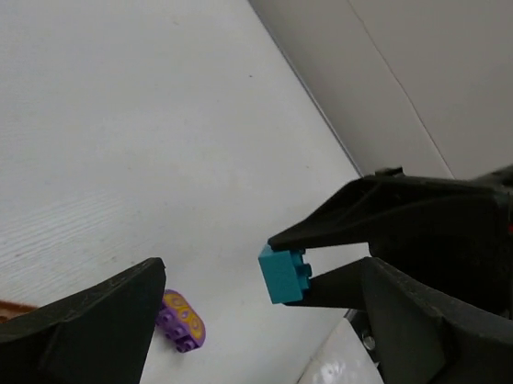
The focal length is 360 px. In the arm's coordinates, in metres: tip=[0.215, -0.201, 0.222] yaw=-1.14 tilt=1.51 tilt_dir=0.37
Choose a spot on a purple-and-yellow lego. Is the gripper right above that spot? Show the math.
Purple-and-yellow lego: pixel (181, 321)
Where the gripper would land: (91, 363)
Error right in the image ~ 0.058 m
Error up in the image ~ 0.040 m
Image right, in the arm's axes = (cos(yaw), sin(yaw)) = (cos(-1.14), sin(-1.14)) = (0.418, -0.909)
Image up, in the arm's axes = (-sin(yaw), cos(yaw)) = (0.909, 0.418)
Move = error right * image right + error up * image up = 0.058 * (0.418, -0.909) + 0.040 * (0.909, 0.418) = (0.061, -0.036) m
New position = tip + move = (0.215, -0.201) + (0.061, -0.036) = (0.276, -0.237) m
Length of the move = sqrt(0.061**2 + (-0.036)**2) = 0.071 m
Lined up (within 0.02 m)? 0.071 >= 0.02, so no
